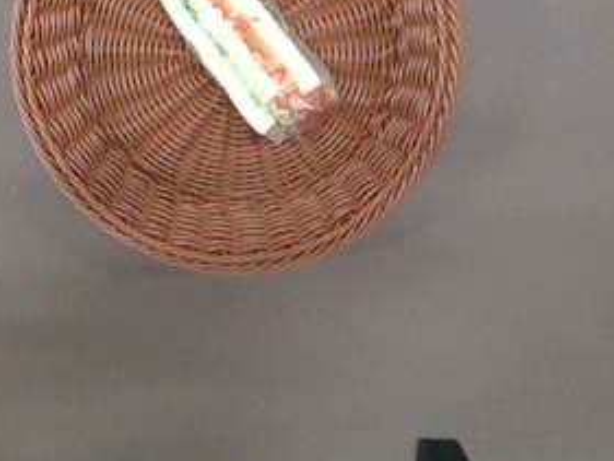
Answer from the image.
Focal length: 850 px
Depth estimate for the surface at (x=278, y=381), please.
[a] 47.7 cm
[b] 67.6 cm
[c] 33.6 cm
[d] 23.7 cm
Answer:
[b]
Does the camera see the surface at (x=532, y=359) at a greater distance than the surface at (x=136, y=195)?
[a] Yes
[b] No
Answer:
[a]
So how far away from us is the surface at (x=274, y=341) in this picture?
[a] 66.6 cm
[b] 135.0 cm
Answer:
[a]
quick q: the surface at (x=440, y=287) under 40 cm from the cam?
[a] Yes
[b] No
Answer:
[b]
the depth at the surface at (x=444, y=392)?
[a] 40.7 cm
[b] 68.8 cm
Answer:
[b]
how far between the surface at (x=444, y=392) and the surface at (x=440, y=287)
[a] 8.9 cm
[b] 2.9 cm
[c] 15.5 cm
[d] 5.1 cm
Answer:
[a]
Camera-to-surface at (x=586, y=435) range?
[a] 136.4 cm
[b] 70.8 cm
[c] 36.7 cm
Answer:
[b]
